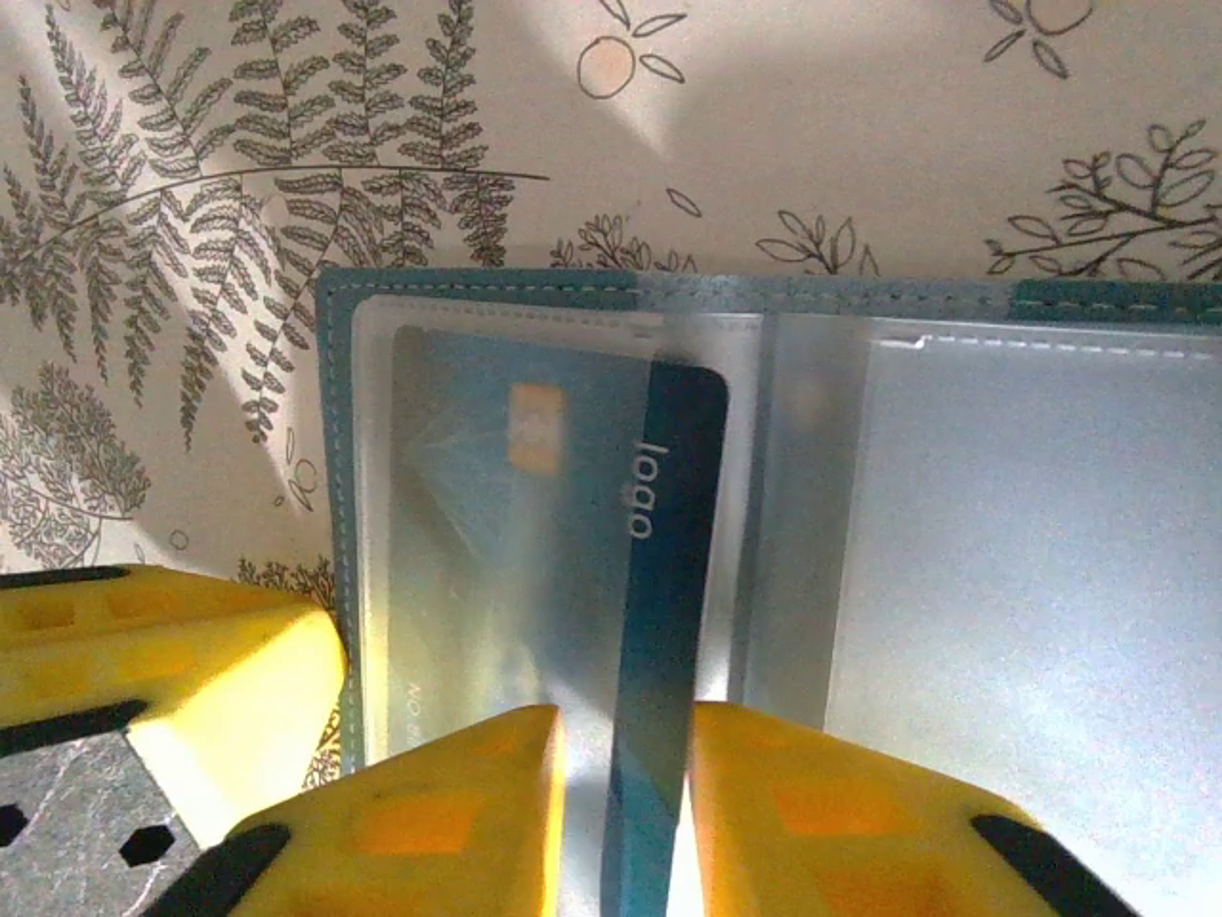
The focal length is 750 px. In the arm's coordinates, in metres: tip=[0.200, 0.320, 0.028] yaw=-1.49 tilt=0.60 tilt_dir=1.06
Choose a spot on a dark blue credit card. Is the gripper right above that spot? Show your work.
Dark blue credit card: at (659, 612)
Going straight down, the gripper lands at: (635, 733)
Offset right in the picture ≈ 0.003 m
Offset up in the picture ≈ 0.017 m
Picture right, in the arm's axes = (cos(yaw), sin(yaw)) = (cos(-1.49), sin(-1.49)) = (0.081, -0.997)
Picture up, in the arm's axes = (-sin(yaw), cos(yaw)) = (0.997, 0.081)
Move = offset right × picture right + offset up × picture up = 0.003 × (0.081, -0.997) + 0.017 × (0.997, 0.081) = (0.017, -0.002) m
New position = tip + move = (0.200, 0.320) + (0.017, -0.002) = (0.217, 0.318) m
Distance to move = √(0.017² + (-0.002)²) = 0.017 m
Lined up (within 0.02 m)? 0.017 < 0.02, so yes
